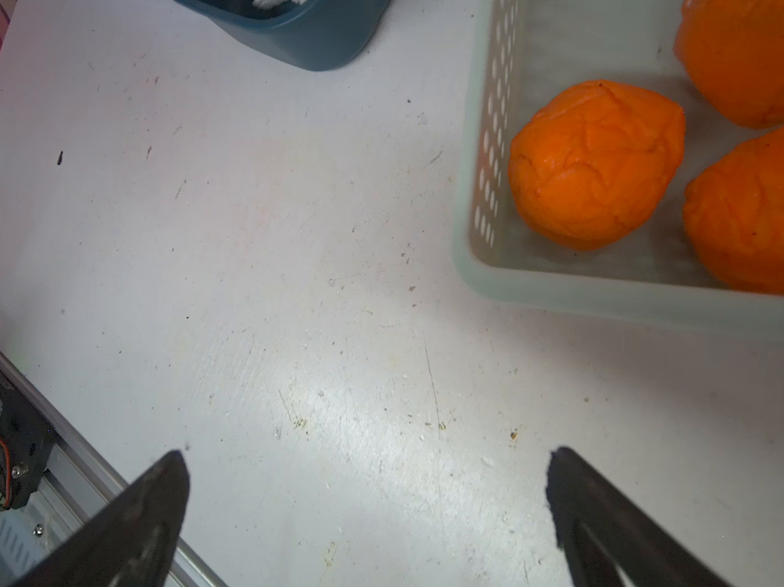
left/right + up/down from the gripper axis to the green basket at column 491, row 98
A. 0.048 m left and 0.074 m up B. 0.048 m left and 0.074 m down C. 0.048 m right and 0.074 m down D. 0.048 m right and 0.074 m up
D
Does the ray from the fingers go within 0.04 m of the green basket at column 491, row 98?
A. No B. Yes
A
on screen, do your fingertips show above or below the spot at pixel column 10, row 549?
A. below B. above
B
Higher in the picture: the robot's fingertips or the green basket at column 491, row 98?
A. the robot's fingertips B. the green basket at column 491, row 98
B
